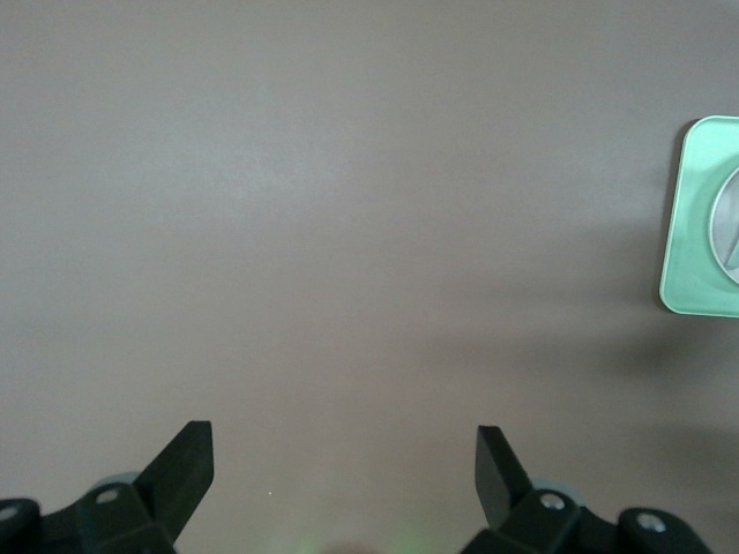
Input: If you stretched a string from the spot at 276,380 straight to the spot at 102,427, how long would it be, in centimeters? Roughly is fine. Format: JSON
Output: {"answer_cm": 28}
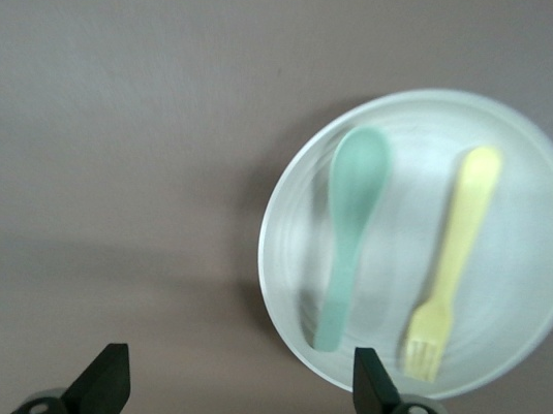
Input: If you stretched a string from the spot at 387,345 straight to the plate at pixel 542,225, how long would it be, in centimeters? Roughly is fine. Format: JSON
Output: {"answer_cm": 13}
